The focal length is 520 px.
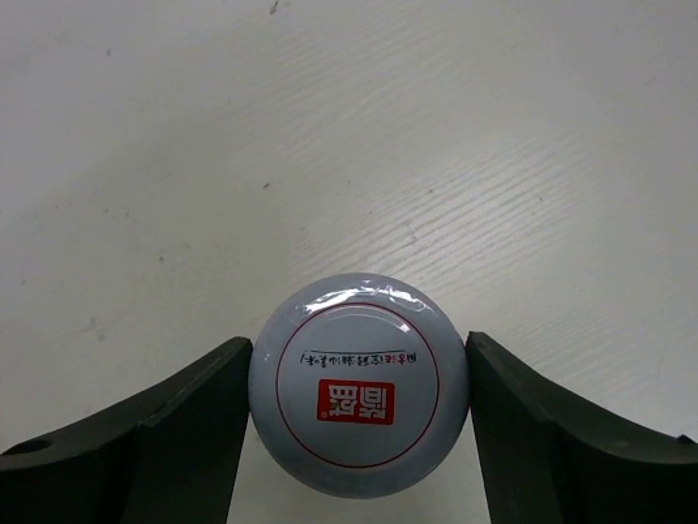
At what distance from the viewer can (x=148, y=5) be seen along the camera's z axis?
0.27m

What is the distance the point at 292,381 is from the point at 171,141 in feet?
0.54

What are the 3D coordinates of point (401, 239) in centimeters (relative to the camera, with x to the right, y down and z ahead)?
(2.4, -1.0, 23.8)

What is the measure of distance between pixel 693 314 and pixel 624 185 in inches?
2.59

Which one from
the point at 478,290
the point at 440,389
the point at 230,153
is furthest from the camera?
the point at 230,153

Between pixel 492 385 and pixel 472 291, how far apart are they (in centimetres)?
12.2

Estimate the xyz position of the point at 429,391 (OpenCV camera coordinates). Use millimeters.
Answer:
(21, 34, 132)

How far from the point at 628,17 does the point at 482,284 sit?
147 millimetres

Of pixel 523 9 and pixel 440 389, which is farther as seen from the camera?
pixel 523 9

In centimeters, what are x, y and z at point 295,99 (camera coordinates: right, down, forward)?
(-2.6, -7.8, 25.2)

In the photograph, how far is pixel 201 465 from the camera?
104 mm

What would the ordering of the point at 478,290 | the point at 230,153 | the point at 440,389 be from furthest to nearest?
1. the point at 230,153
2. the point at 478,290
3. the point at 440,389

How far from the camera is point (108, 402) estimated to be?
0.24 metres

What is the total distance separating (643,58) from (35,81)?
299mm

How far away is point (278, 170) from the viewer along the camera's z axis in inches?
9.78

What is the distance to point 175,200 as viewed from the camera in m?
0.25

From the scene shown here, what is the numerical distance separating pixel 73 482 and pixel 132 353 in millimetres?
195

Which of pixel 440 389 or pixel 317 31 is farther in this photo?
pixel 317 31

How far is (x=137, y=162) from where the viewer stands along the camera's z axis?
0.842ft

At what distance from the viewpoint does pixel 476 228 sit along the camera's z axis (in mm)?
235

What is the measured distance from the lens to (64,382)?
0.809ft

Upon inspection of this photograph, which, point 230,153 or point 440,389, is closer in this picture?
point 440,389

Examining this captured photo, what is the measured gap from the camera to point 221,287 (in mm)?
244
